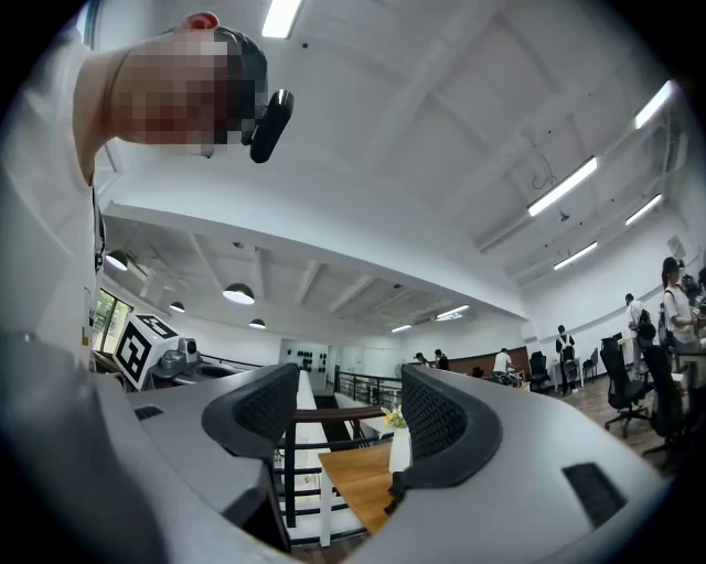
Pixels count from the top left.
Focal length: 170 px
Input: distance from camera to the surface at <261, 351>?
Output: ~567 cm
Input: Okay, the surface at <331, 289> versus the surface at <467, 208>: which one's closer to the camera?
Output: the surface at <467, 208>
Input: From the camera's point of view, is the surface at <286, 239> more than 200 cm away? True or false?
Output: false
